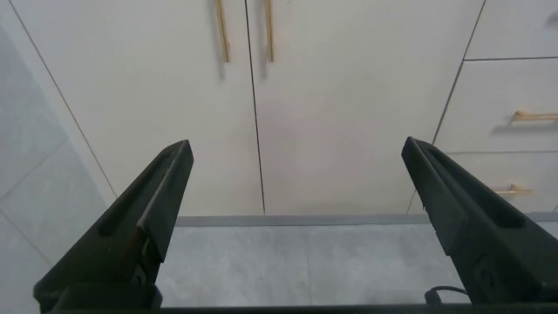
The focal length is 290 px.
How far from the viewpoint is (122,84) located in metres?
0.561

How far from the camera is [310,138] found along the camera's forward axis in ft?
2.131

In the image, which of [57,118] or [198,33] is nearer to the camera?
[198,33]

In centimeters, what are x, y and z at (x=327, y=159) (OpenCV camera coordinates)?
(11.7, -0.4, 68.9)

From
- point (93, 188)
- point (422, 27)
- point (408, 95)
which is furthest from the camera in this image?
point (93, 188)

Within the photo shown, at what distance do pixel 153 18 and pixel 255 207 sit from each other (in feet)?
1.659

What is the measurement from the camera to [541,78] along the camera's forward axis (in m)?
0.568

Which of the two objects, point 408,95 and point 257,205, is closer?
point 408,95

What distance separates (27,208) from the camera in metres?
0.549

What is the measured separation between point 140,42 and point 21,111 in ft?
0.886

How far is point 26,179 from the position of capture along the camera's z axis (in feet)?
1.794

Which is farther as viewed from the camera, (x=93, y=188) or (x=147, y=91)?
(x=93, y=188)

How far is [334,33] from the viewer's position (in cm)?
50.9

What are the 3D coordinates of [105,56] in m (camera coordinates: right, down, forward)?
(-0.328, -0.197, 0.527)

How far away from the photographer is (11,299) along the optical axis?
0.519m

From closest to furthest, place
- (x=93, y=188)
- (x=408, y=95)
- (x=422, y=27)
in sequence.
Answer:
1. (x=422, y=27)
2. (x=408, y=95)
3. (x=93, y=188)

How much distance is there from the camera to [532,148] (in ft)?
2.227

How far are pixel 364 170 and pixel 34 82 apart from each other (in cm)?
74.2

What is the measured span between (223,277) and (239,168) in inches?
12.37

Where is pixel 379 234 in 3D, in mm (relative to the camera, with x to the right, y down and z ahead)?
(307, 223, 863)

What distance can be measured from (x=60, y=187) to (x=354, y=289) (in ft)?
2.471

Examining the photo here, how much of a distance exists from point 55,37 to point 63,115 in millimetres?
172

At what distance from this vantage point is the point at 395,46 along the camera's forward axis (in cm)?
52.5
